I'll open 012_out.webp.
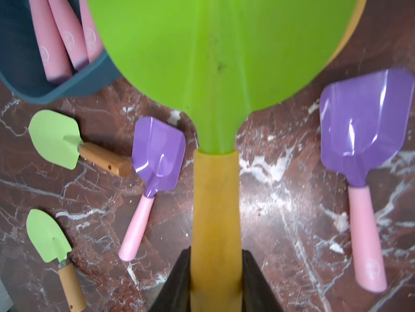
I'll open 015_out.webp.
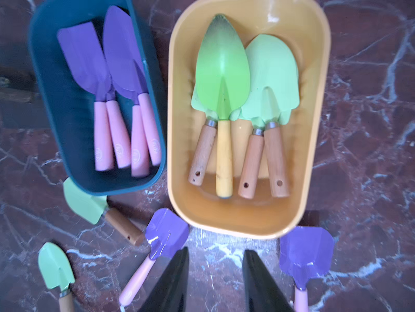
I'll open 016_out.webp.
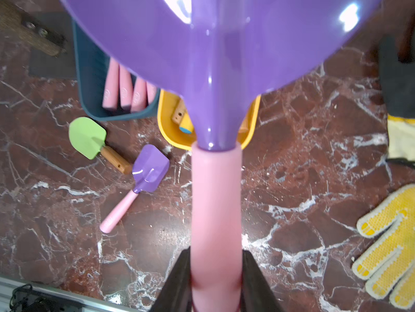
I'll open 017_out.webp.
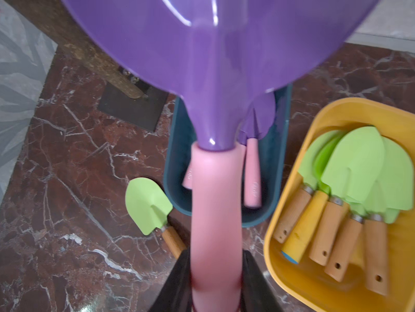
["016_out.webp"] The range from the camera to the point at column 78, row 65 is 0.337 m.
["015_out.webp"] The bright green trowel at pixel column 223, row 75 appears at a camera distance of 0.224 m.
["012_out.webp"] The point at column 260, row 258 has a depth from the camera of 0.237 m.
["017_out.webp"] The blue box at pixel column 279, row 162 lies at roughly 0.226 m from the camera.
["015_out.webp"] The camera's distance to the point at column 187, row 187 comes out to 0.253 m.
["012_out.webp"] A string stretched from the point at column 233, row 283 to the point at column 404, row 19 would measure 0.237 m.
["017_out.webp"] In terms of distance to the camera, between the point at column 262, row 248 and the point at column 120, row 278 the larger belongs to the point at column 120, row 278.
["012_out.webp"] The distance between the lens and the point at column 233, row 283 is 0.069 m.
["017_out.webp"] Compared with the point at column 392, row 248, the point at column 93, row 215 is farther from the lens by 0.143 m.
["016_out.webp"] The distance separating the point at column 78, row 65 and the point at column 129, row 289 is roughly 0.444 m.
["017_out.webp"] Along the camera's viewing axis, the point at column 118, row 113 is 0.372 m out.
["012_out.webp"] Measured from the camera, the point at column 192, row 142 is 0.223 m away.
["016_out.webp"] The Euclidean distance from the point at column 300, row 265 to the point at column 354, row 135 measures 0.238 m.
